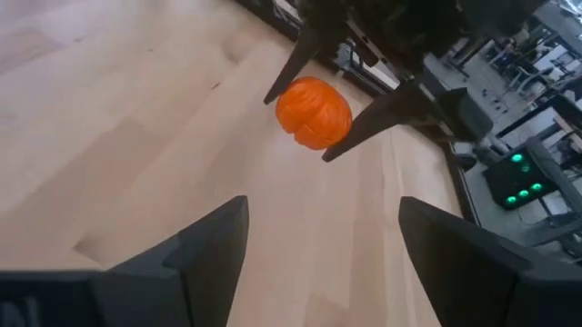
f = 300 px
- Is the orange toy pumpkin located at (314, 113)'s width under 0.09 metres? Answer in JSON.
- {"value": true}
- How far off is the orange toy pumpkin located at (314, 113) from whoever took this picture in m? Answer in JSON.
- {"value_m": 0.192}
